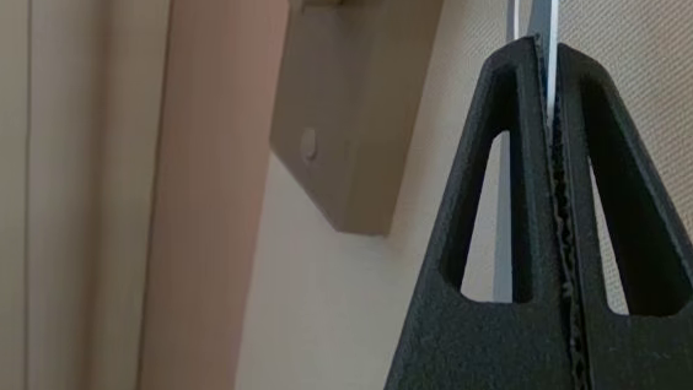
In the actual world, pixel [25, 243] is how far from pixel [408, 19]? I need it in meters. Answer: 0.561
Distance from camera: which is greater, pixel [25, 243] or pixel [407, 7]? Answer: pixel [25, 243]
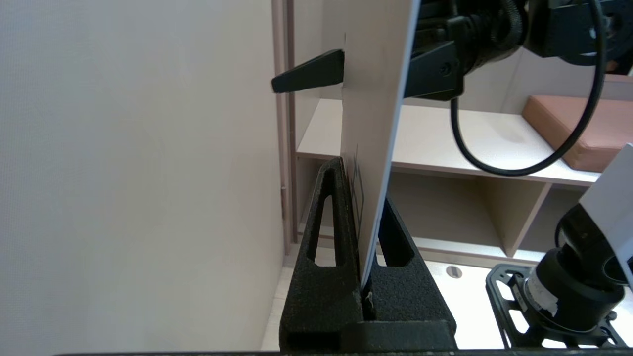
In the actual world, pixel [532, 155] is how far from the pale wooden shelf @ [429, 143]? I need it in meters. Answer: 0.345
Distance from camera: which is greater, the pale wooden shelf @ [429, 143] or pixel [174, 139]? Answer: pale wooden shelf @ [429, 143]
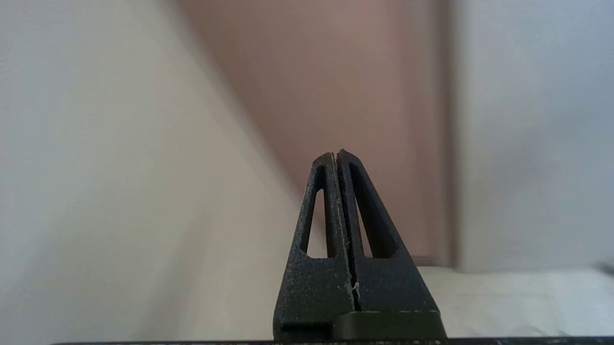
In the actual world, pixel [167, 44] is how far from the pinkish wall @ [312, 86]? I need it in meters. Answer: 0.207
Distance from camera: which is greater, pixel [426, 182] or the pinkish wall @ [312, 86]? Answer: pixel [426, 182]
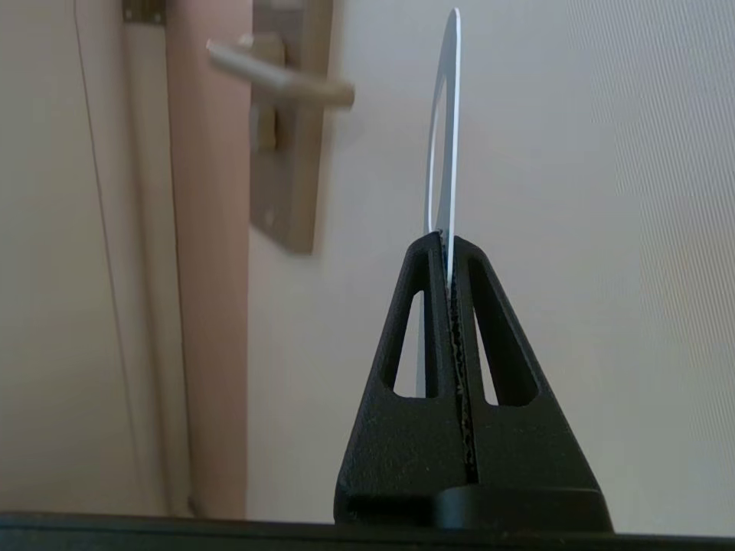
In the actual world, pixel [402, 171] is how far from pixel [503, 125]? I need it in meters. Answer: 0.083
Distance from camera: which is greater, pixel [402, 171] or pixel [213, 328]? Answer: pixel [213, 328]
